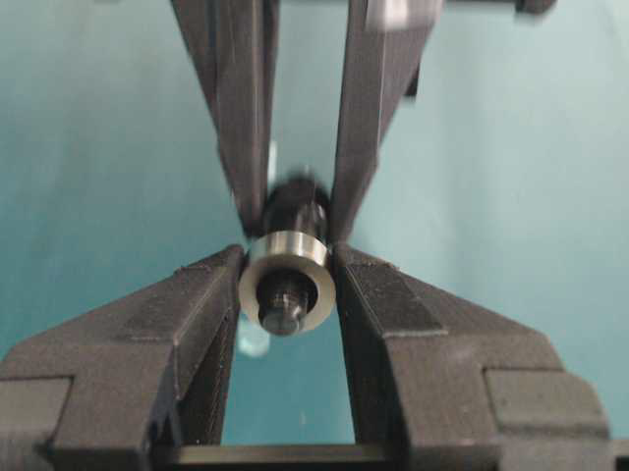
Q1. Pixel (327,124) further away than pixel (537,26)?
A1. Nope.

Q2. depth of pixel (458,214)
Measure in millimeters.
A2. 222

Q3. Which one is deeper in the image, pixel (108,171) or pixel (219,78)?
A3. pixel (108,171)

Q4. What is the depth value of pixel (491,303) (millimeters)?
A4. 208

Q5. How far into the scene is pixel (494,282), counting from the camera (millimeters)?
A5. 212

